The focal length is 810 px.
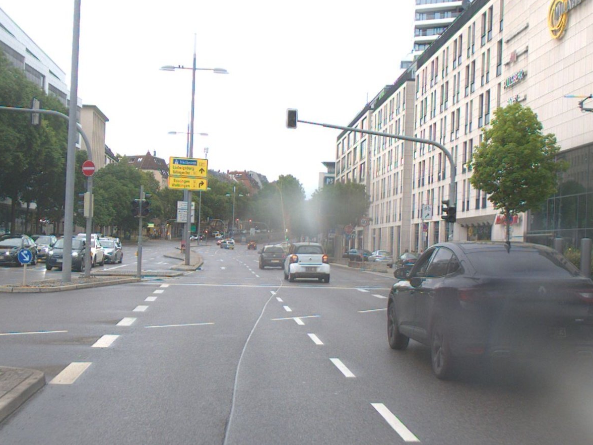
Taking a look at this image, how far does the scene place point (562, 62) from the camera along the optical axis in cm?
5167

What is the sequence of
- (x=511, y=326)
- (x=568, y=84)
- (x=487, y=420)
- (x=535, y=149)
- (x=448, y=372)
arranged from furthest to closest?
1. (x=568, y=84)
2. (x=535, y=149)
3. (x=448, y=372)
4. (x=511, y=326)
5. (x=487, y=420)

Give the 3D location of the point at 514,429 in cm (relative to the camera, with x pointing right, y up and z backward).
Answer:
(191, -173, -724)

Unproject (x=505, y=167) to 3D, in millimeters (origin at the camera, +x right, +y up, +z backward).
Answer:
(9540, 2401, -37991)

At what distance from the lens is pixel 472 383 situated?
8.71 m

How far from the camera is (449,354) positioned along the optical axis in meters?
9.31

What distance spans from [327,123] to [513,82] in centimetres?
3274

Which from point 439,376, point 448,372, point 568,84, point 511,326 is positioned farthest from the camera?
point 568,84

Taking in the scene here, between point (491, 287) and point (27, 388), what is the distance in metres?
4.78

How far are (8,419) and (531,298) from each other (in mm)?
5172

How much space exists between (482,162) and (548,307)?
29.9 m

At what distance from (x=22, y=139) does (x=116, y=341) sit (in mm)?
51333

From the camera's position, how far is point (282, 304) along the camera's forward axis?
2011 cm

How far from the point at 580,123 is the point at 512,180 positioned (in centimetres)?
1506

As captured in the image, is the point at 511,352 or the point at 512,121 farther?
the point at 512,121

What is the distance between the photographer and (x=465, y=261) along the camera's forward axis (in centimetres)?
951

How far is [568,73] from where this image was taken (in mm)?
50744

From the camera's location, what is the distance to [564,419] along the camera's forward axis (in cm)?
780

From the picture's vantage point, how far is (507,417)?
7.70 m

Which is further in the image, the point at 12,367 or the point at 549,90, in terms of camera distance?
the point at 549,90

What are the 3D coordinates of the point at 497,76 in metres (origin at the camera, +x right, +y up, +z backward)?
(15.61, 10.89, -64.82)

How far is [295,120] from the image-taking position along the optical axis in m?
32.1

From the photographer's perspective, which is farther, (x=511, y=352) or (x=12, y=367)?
(x=12, y=367)
